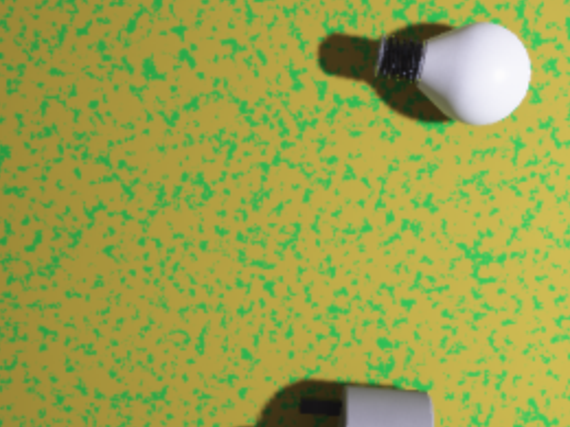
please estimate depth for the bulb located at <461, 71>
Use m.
0.295 metres.
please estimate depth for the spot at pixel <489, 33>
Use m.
0.297 metres.
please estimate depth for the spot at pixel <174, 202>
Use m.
0.339 metres.
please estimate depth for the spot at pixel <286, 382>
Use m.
0.344 metres.
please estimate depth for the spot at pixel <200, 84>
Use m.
0.335 metres.
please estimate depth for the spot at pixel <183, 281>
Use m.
0.342 metres.
